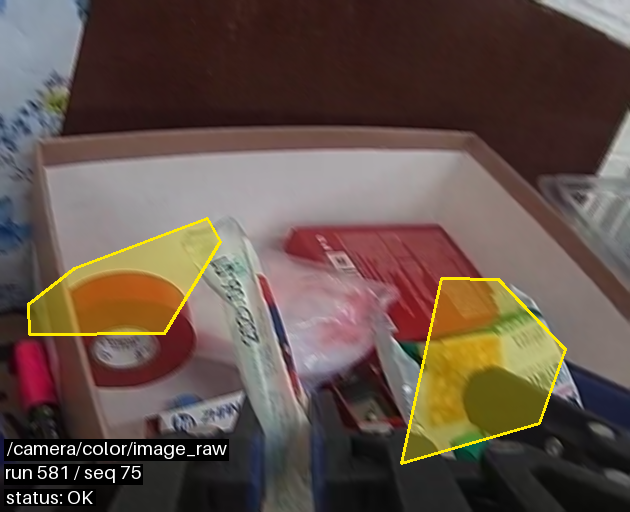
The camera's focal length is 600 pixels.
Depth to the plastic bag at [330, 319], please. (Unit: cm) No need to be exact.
31 centimetres
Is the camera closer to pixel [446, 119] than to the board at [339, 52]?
no
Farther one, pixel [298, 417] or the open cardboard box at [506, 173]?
the open cardboard box at [506, 173]
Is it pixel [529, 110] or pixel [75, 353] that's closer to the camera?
pixel [75, 353]
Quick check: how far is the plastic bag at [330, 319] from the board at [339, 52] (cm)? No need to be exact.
15 centimetres
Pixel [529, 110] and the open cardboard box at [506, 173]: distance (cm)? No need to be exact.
9 centimetres
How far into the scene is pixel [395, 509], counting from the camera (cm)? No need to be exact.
8 centimetres
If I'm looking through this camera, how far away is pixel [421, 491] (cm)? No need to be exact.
8 centimetres
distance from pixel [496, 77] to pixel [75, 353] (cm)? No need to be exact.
34 centimetres
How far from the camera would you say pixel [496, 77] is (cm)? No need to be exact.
41 centimetres
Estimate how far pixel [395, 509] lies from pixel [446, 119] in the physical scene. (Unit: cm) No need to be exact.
36 centimetres
